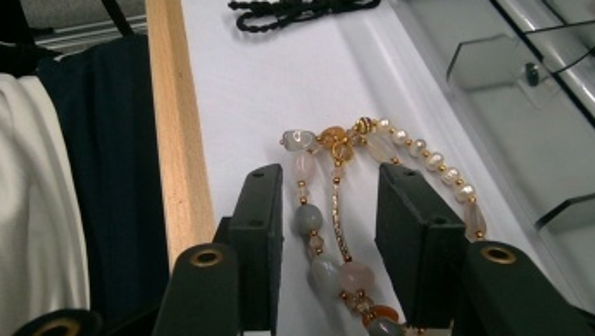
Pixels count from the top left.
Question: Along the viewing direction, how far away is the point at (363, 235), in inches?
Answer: I'd say 4.5in.

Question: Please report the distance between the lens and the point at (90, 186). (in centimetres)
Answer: 21.3cm from the camera.

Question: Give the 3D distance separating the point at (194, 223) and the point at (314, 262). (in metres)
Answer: I'd say 0.050m.

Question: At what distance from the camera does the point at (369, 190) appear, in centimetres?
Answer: Estimated at 12.3cm.

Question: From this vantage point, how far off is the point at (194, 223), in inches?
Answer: Estimated at 5.3in.

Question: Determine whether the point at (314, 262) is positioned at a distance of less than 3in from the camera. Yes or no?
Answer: no

